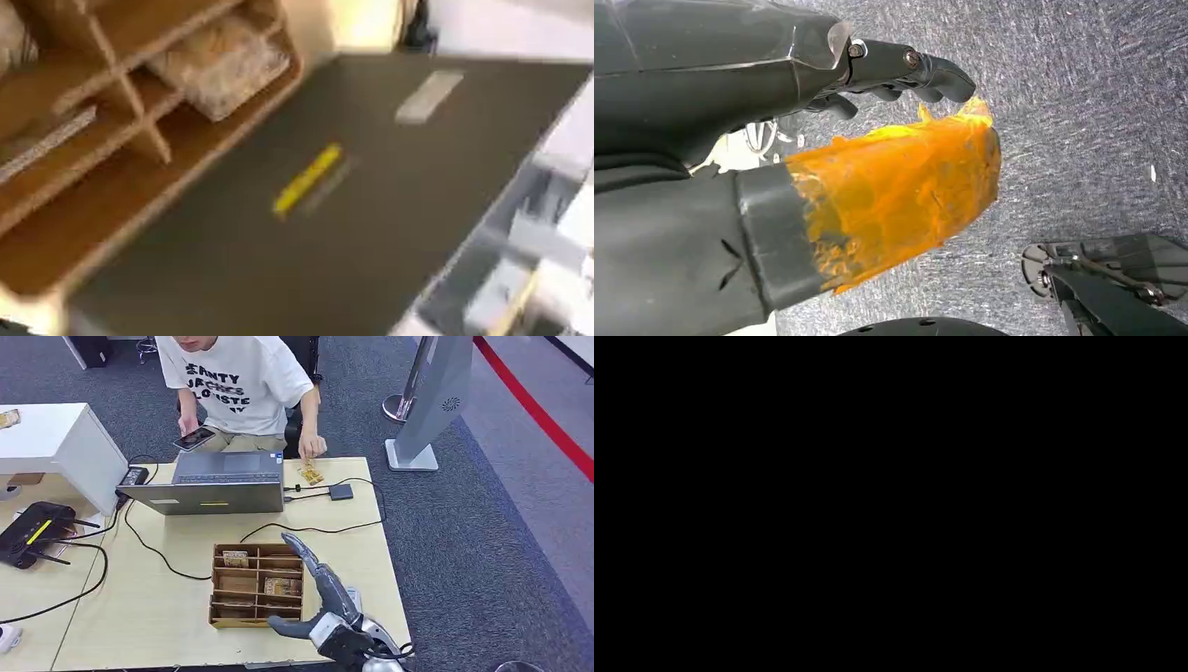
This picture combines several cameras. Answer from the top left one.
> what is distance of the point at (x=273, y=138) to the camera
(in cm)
About 57.9 cm.
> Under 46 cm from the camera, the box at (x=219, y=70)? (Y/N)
Y
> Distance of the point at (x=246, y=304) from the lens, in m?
Its depth is about 0.422 m.
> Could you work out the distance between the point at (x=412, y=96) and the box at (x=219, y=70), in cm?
Around 25.5 cm.
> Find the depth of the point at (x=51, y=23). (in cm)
The camera is 31.5 cm from the point at (x=51, y=23).
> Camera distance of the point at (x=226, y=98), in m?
Depth: 0.334 m.
